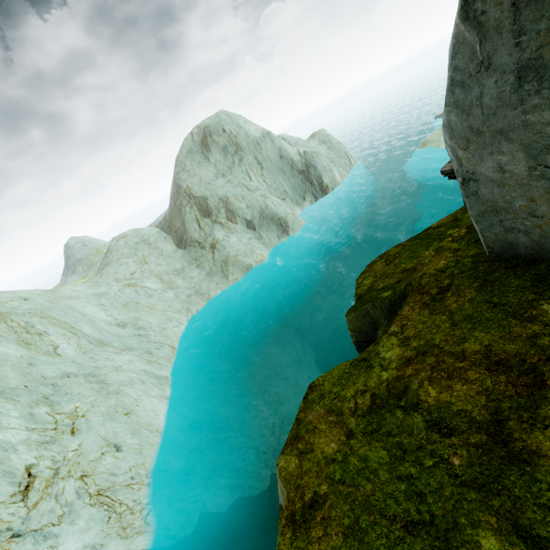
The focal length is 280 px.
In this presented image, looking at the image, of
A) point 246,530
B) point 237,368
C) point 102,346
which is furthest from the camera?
point 237,368

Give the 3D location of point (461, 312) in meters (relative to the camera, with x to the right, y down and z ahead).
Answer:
(2.16, 0.43, 3.19)

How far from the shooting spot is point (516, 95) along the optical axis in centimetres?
226

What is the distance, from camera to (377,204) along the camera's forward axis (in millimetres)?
36500

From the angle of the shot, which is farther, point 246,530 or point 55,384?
point 55,384

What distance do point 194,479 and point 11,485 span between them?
21.0 ft

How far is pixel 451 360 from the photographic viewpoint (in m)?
2.89

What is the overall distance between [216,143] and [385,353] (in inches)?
1240

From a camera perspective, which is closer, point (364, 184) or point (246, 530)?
point (246, 530)

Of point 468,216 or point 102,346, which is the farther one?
point 102,346

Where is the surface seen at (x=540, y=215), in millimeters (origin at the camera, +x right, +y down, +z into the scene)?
(2583, -582, 2680)

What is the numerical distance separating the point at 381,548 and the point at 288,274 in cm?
2308

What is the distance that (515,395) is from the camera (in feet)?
7.59

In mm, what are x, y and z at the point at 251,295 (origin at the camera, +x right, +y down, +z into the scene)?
(-2072, 1771, 24109)

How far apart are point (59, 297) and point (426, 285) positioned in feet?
69.2

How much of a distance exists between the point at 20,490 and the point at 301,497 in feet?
41.8

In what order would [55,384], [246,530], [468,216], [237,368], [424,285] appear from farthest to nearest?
[237,368] → [55,384] → [246,530] → [468,216] → [424,285]

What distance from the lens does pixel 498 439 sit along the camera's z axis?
218cm

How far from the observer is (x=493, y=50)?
7.34ft

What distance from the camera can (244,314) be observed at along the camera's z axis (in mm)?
23406

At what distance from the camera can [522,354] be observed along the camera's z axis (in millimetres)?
2479

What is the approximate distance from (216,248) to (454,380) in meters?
24.6

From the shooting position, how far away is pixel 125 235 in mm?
28828
